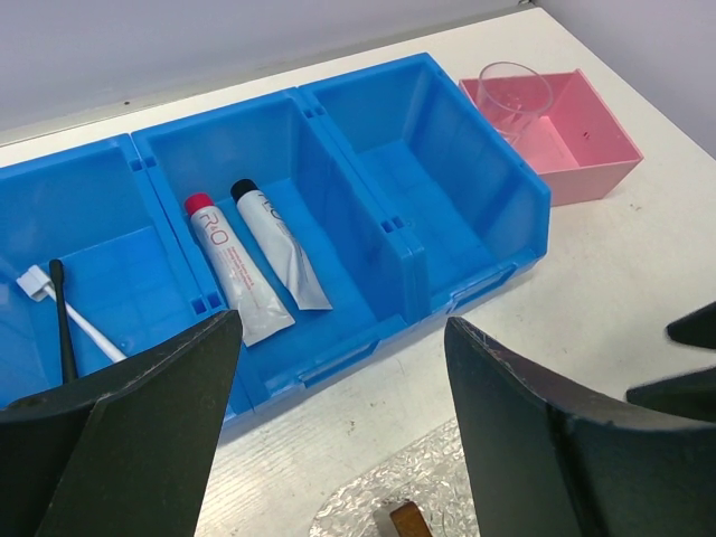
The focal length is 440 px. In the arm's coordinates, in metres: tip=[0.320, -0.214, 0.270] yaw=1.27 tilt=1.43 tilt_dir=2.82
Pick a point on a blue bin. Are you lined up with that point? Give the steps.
Blue bin: pixel (262, 139)
Spot straight below the gripper: (309, 448)
Error right in the picture: about -0.067 m
Error up in the picture: about 0.264 m
Picture right, in the arm's axes = (cos(yaw), sin(yaw)) = (cos(1.27), sin(1.27)) = (0.296, 0.955)
Picture up, in the arm's axes = (-sin(yaw), cos(yaw)) = (-0.955, 0.296)
Move = error right * picture right + error up * picture up = -0.067 * (0.296, 0.955) + 0.264 * (-0.955, 0.296) = (-0.272, 0.014) m
New position = tip + move = (0.320, -0.214) + (-0.272, 0.014) = (0.048, -0.200) m
Length of the move = sqrt((-0.272)^2 + 0.014^2) = 0.272 m
Lined up (within 0.02 m)? 0.272 >= 0.02, so no
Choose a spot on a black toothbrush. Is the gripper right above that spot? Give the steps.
Black toothbrush: pixel (71, 366)
Spot straight below the gripper: (309, 448)
Error right in the picture: about -0.197 m
Error up in the picture: about 0.052 m
Picture right, in the arm's axes = (cos(yaw), sin(yaw)) = (cos(1.27), sin(1.27)) = (0.296, 0.955)
Picture up, in the arm's axes = (-sin(yaw), cos(yaw)) = (-0.955, 0.296)
Move = error right * picture right + error up * picture up = -0.197 * (0.296, 0.955) + 0.052 * (-0.955, 0.296) = (-0.108, -0.173) m
New position = tip + move = (0.320, -0.214) + (-0.108, -0.173) = (0.212, -0.387) m
Length of the move = sqrt((-0.108)^2 + (-0.173)^2) = 0.204 m
Lined up (within 0.02 m)? 0.204 >= 0.02, so no
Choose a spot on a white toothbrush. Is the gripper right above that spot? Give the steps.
White toothbrush: pixel (36, 284)
Spot straight below the gripper: (309, 448)
Error right in the picture: about -0.247 m
Error up in the picture: about 0.120 m
Picture right, in the arm's axes = (cos(yaw), sin(yaw)) = (cos(1.27), sin(1.27)) = (0.296, 0.955)
Picture up, in the arm's axes = (-sin(yaw), cos(yaw)) = (-0.955, 0.296)
Move = error right * picture right + error up * picture up = -0.247 * (0.296, 0.955) + 0.120 * (-0.955, 0.296) = (-0.188, -0.200) m
New position = tip + move = (0.320, -0.214) + (-0.188, -0.200) = (0.132, -0.414) m
Length of the move = sqrt((-0.188)^2 + (-0.200)^2) = 0.274 m
Lined up (within 0.02 m)? 0.274 >= 0.02, so no
